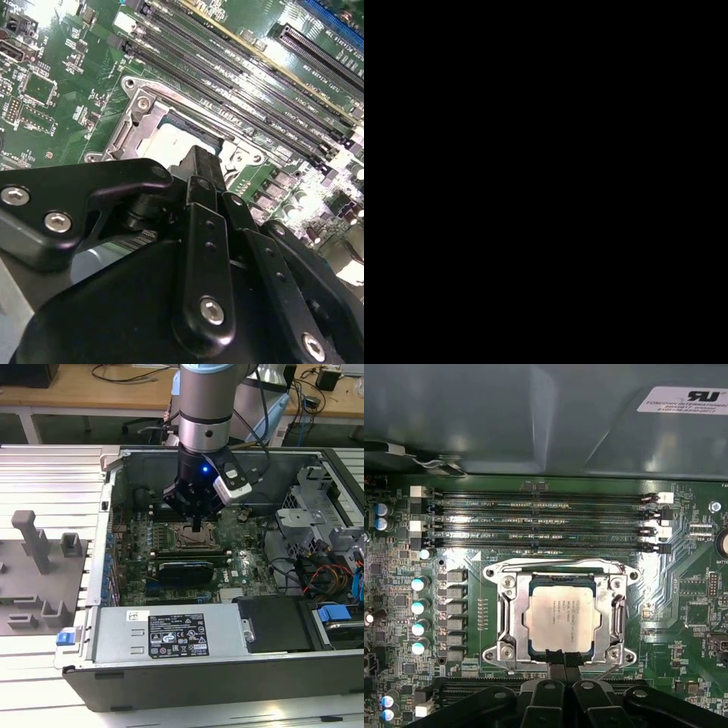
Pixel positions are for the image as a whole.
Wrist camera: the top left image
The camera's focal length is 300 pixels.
Query: How far is the cpu at pixel column 166, row 143 from the spot at column 108, row 293 in m? Use a full sentence.
Result: The spot at column 108, row 293 lies at a distance from the cpu at pixel column 166, row 143 of about 0.133m.
Query: Estimate depth: the spot at column 67, row 140. Report lengths in m. Use a full sentence.
Result: The depth at the spot at column 67, row 140 is 0.194m.
Query: Distance of the cpu at pixel column 166, row 143 from camera < 0.1m?
Result: no
Query: Distance, the spot at column 67, row 140 to the spot at column 227, row 36 in m? Use a full sentence.
Result: The direct distance between the spot at column 67, row 140 and the spot at column 227, row 36 works out to 0.117m.
Query: If you measured straight from the spot at column 106, row 86 to the spot at column 195, row 256 with a ruler, what would you get in m? Use a full sentence.
Result: The Euclidean distance from the spot at column 106, row 86 to the spot at column 195, row 256 measures 0.137m.
Query: i need the depth for the spot at column 106, row 86
Report lengths in m. Use a full sentence.
Result: Measured from the camera, the spot at column 106, row 86 is 0.179m away.
Query: Give the depth of the spot at column 195, row 256 relative to the camera. Report lengths in m. Use a full sentence.
Result: The spot at column 195, row 256 is at a depth of 0.076m.
Query: What depth does the camera see the spot at column 4, row 36 at in m? Use a full sentence.
Result: Along the camera's viewing axis, the spot at column 4, row 36 is 0.159m out.
